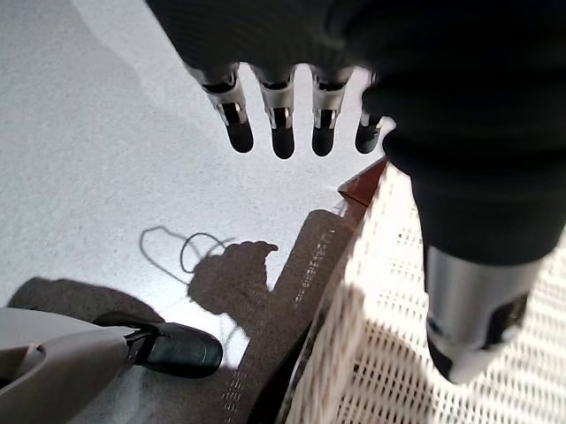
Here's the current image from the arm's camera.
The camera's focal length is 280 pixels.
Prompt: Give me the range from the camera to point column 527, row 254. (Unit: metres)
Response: Its depth is about 0.058 metres.

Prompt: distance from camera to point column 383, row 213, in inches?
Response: About 6.2 inches from the camera.

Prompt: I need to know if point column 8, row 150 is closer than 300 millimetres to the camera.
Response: no

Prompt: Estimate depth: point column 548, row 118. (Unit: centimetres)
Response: Roughly 4.5 centimetres.

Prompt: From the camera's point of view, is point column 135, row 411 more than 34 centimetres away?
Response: yes

